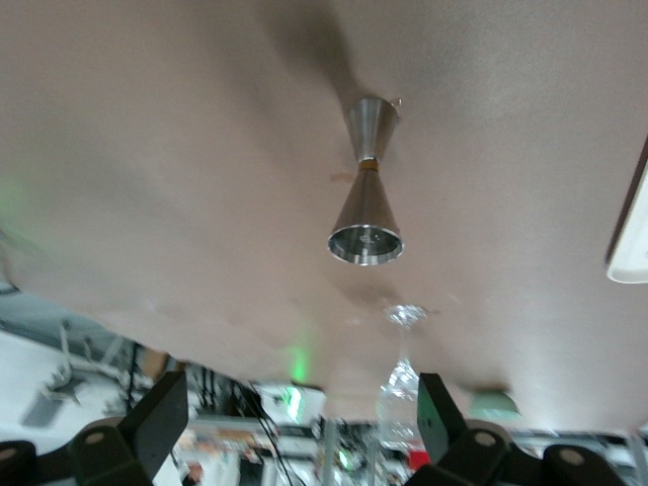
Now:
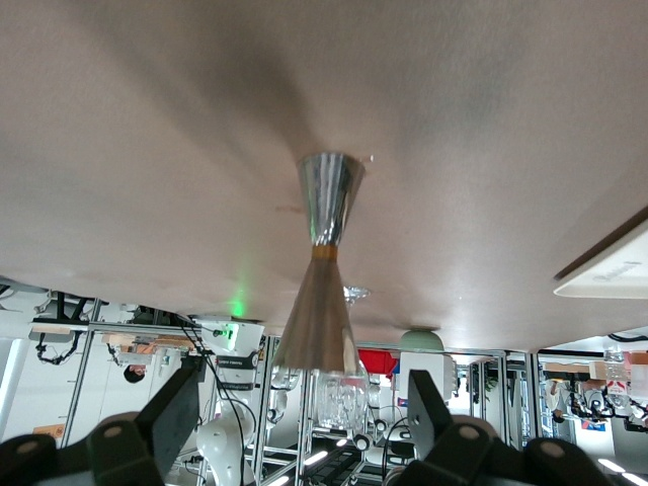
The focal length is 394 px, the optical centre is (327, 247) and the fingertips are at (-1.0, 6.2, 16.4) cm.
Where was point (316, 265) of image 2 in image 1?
[362, 174]
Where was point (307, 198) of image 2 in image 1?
[354, 136]
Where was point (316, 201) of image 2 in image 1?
[360, 133]
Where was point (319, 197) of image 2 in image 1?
[363, 130]
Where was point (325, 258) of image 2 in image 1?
[369, 168]
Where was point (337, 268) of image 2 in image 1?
[379, 180]
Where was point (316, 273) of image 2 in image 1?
[363, 182]
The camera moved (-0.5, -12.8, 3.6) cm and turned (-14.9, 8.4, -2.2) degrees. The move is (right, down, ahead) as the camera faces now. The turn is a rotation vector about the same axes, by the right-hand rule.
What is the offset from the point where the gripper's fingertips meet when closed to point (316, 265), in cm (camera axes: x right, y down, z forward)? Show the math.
Match in image 1: (362, 174)
Lens distortion: small
Without the rotation = (362, 174) rotated by (14.9, -8.4, 2.2) degrees = (309, 61)
Parallax in y = 61 - 265 = -204 px
Pixels from centre = 61 - 247 = -186 px
Depth = (focal length * move down - pixels from centre * move ahead) / parallax = (394 * (-12.8) - (-186) * 3.6) / (-204) = (-5043.2 - (-669.6)) / (-204) = -4373.6 / (-204) = 21.4 cm
Right of the camera = (x - centre x) * depth / focal length = (316 - 327) * 21.4 / 394 = -0.6 cm
Down from the camera = (y - centre y) * depth / focal length = (265 - 247) * 21.4 / 394 = 1.0 cm
Offset = (right, down, depth) - fingertips = (-0.6, 1.0, 21.4) - (-1.0, 6.2, 16.4) = (0.4, -5.2, 5.0) cm
Is that point where the fingertips would close? no
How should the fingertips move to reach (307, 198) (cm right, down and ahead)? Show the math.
Match in image 1: (354, 136)
Lens distortion: small
Without the rotation = (354, 136) rotated by (14.9, -8.4, 2.2) degrees = (302, 14)
Parallax in y = 14 - 198 = -184 px
Pixels from centre = 14 - 247 = -233 px
Depth = (focal length * move down - pixels from centre * move ahead) / parallax = (394 * (-12.8) - (-233) * 3.6) / (-184) = (-5043.2 - (-838.8)) / (-184) = -4204.4 / (-184) = 22.8 cm
Right of the camera = (x - centre x) * depth / focal length = (307 - 327) * 22.8 / 394 = -1.2 cm
Down from the camera = (y - centre y) * depth / focal length = (198 - 247) * 22.8 / 394 = -2.8 cm
Offset = (right, down, depth) - fingertips = (-1.2, -2.8, 22.8) - (-1.0, 6.2, 16.4) = (-0.2, -9.0, 6.4) cm
Is that point where the fingertips would close? no
